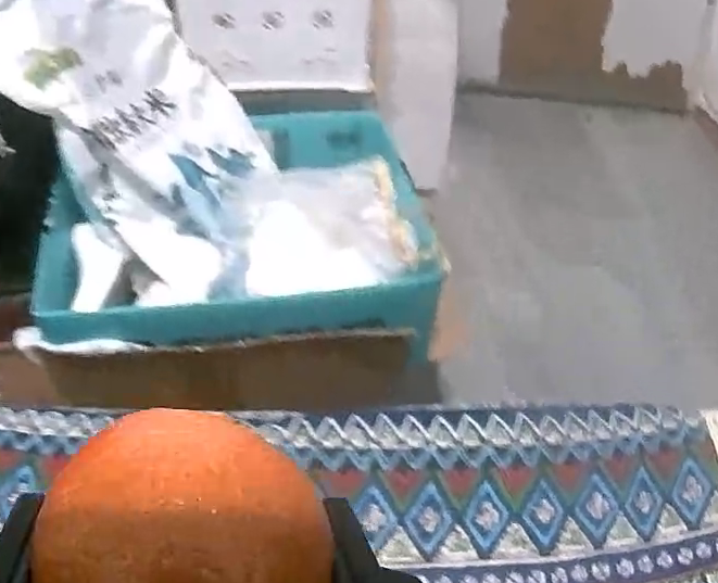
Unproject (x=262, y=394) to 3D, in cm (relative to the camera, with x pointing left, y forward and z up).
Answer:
(8.9, 61.2, -9.5)

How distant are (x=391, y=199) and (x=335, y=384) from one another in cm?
19.1

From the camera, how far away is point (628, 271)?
46.60 inches

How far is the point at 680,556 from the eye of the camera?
1.202 feet

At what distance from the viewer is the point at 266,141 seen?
72.3 cm

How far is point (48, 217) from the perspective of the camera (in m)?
0.584

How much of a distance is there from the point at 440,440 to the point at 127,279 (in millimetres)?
348

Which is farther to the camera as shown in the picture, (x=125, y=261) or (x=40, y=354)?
(x=125, y=261)

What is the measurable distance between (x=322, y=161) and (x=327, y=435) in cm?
41.5

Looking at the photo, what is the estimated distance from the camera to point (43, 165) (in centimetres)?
62.0

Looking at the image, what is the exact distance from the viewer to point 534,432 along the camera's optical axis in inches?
16.47

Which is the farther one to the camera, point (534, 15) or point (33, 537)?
point (534, 15)

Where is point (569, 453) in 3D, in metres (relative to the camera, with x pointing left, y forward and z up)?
(-0.140, 0.411, -0.099)

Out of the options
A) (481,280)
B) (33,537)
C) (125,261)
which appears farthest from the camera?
(481,280)

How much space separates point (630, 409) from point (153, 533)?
41.4 cm

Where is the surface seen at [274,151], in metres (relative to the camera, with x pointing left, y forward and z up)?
(0.090, 0.728, 0.155)

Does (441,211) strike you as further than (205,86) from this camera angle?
Yes

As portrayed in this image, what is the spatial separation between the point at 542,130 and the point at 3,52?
130.7 cm

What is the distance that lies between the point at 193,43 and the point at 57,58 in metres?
0.232

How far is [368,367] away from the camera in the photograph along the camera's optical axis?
615mm

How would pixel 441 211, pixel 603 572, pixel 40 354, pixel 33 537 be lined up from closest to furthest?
pixel 33 537 < pixel 603 572 < pixel 40 354 < pixel 441 211

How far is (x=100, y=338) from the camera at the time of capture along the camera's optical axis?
0.532 meters

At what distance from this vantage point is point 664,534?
37.9 centimetres
